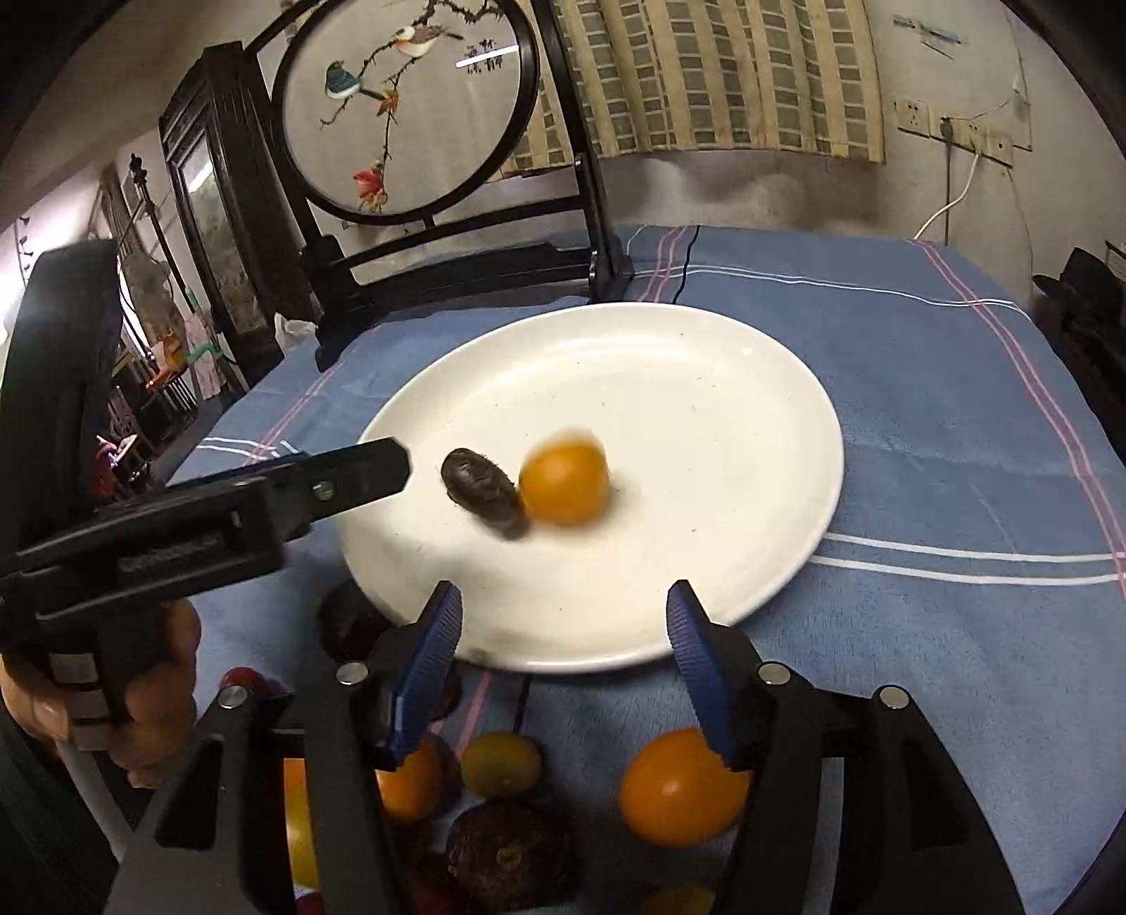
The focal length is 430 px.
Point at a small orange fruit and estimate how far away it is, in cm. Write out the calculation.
Location: (564, 481)
Edges: (519, 480), (608, 480)
Apparent span = 608 - 519 = 89 px
Physical span ≈ 3.9 cm
Distance from the camera = focal length × physical span / apparent span = 430 × 3.9 / 89 = 18.8 cm
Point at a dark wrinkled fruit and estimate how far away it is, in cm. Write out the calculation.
Location: (475, 481)
Edges: (443, 461), (526, 517)
Apparent span = √((526 - 443)² + (517 - 461)²) = 100 px
Physical span ≈ 4.5 cm
Distance from the camera = focal length × physical span / apparent span = 430 × 4.5 / 100 = 19.4 cm
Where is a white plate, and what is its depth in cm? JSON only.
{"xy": [717, 430], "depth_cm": 22.3}
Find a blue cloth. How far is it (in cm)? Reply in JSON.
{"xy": [877, 331], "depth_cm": 26.4}
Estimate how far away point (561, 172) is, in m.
0.815
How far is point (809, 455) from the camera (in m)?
0.174
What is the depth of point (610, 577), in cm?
17.7
